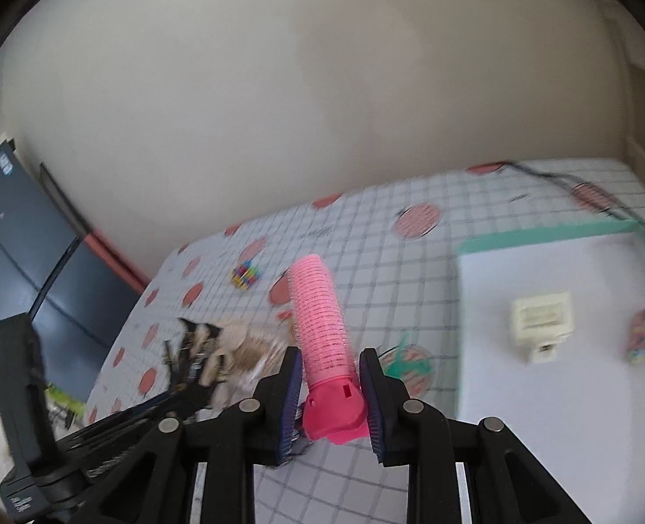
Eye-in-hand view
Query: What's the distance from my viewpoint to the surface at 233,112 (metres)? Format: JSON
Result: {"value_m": 0.515}
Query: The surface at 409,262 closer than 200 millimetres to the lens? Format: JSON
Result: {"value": false}
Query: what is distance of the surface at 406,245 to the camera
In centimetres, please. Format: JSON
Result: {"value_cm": 32.5}
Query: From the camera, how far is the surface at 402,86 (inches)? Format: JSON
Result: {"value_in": 15.0}
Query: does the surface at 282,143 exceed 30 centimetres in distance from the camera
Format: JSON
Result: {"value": true}
